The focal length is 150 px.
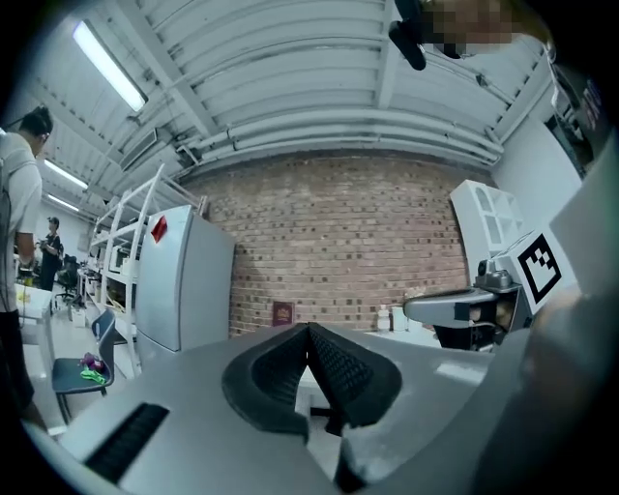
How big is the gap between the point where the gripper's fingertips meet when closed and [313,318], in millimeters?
1080

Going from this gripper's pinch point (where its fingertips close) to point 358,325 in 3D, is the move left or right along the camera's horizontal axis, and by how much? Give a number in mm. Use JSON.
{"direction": "right", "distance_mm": 363}

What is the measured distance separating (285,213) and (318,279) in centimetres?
67.5

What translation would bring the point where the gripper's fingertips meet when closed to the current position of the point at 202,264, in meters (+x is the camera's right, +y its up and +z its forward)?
(-0.729, -0.045, 0.746)

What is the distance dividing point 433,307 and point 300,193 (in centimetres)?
139.9

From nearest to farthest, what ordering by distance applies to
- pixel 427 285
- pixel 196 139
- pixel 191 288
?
pixel 191 288
pixel 427 285
pixel 196 139

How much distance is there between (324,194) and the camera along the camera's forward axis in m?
1.327

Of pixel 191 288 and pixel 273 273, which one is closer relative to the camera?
pixel 191 288

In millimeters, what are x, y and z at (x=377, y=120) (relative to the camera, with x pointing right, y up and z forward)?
(697, 1335, 1135)

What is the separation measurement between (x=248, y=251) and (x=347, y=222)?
3.043 ft

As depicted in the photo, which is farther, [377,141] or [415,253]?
[377,141]

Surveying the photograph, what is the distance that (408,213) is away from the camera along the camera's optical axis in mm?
1187

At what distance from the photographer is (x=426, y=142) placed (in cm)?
119.2

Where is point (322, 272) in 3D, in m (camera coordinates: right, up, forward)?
(0.101, -0.179, 1.156)

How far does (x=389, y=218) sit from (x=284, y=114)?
5.108 ft

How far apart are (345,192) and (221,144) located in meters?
1.588

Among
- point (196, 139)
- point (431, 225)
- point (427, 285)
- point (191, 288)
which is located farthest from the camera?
point (196, 139)

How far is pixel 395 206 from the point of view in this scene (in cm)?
121.7

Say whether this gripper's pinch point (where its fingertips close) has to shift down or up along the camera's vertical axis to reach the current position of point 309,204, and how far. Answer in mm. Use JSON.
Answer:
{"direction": "up", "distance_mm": 474}

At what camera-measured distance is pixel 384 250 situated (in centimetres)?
113.6

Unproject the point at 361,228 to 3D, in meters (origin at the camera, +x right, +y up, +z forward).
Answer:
(0.438, 0.181, 1.204)

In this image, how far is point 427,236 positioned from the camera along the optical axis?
1.115 metres

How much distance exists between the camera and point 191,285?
743 mm

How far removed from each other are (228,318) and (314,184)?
150.4 centimetres

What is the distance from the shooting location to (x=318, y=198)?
4.342ft

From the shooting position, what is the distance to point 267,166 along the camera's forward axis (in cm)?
151.6

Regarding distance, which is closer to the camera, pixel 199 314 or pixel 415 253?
pixel 199 314
